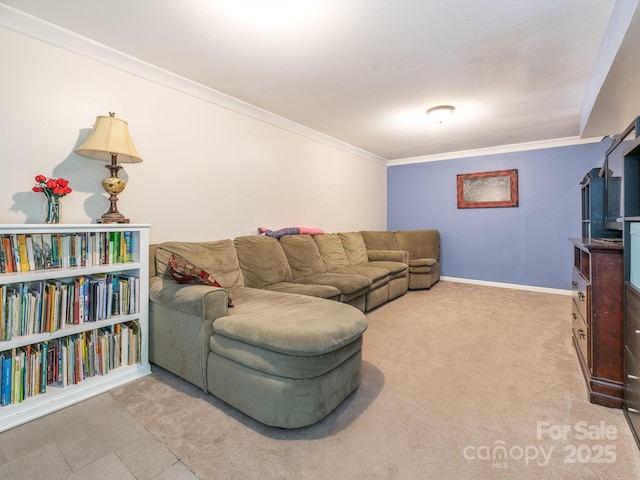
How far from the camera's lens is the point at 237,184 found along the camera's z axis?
3268 millimetres

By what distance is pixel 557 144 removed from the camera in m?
4.52

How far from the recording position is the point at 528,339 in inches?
110

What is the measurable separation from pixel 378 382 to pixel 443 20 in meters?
2.32

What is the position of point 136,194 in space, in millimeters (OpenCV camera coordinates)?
(-1454, -360, 2473)

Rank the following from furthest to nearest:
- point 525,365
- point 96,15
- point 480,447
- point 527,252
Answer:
point 527,252
point 525,365
point 96,15
point 480,447

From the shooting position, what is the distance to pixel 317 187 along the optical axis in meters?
4.39

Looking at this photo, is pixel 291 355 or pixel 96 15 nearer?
pixel 291 355

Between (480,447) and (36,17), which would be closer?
(480,447)

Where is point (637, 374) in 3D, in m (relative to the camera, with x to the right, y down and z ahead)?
(1.51, 0.64, 1.49)

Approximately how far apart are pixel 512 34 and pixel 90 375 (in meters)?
3.48

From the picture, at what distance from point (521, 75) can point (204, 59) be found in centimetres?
257

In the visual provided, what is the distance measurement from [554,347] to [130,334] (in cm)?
329

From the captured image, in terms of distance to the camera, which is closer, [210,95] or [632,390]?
[632,390]

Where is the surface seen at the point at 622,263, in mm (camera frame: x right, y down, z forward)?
(1703, 132, 1757)

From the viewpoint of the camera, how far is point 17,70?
1908 mm

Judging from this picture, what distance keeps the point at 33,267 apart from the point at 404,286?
396cm

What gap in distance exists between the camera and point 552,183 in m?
4.57

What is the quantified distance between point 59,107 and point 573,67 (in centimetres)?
379

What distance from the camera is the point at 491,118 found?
3.65 meters

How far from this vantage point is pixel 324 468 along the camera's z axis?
4.38 feet

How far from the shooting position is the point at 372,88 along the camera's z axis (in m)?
2.87

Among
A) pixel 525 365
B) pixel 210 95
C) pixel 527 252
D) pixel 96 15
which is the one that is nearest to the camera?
pixel 96 15
